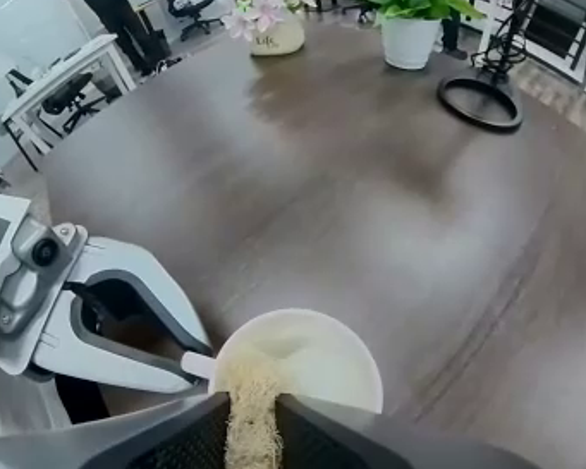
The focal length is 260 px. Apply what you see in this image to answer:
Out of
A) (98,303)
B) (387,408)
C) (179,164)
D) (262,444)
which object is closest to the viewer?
(262,444)

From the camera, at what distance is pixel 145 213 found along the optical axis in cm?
30.9

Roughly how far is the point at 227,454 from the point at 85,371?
3.69 inches

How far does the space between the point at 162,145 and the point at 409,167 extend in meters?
0.37

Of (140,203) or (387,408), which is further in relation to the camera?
(140,203)

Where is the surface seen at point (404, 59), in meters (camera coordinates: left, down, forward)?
(-0.206, -0.319, 0.424)

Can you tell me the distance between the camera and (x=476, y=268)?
0.741 feet

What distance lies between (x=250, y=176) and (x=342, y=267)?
0.16 m

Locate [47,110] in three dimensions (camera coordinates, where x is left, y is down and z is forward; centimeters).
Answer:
(250.2, -141.1, 193.3)

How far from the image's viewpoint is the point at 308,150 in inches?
13.19

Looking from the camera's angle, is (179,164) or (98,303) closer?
(98,303)

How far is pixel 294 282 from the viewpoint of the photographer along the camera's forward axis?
23.6 cm

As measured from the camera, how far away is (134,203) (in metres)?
0.32

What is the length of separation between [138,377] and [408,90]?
508 millimetres

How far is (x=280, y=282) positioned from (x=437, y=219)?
0.17 meters

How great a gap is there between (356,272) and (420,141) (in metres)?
0.21

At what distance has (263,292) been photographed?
0.23 m

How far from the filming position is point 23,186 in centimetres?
192.5

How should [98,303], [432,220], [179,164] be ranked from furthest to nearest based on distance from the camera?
[179,164] > [432,220] > [98,303]

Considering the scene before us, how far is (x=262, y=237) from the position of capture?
26.7cm

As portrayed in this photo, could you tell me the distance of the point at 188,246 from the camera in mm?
271

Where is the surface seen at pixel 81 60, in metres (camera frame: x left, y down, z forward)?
(1.311, -1.189, 1.222)

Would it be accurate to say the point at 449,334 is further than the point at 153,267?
Yes
